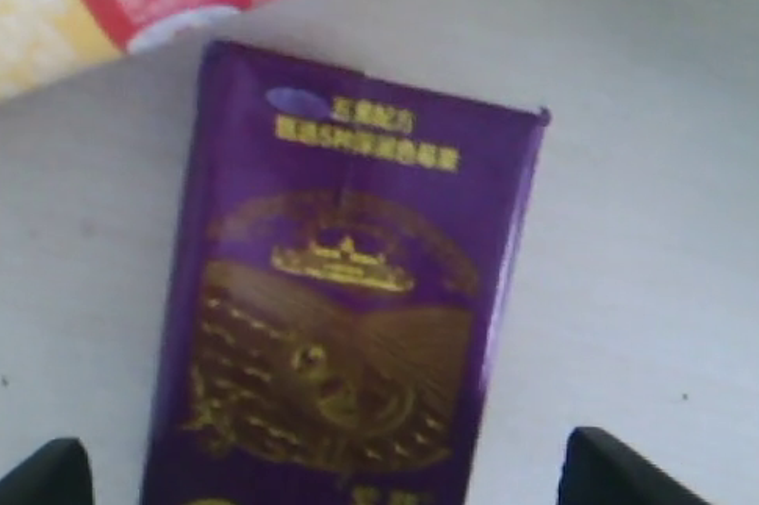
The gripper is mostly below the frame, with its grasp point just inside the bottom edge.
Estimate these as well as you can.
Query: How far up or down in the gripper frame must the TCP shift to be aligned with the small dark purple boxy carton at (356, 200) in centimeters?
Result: Approximately 4.5 centimetres up.
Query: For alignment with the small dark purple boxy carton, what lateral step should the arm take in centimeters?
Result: About 0.4 centimetres right.
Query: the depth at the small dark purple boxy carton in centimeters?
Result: 10.6 centimetres, roughly.
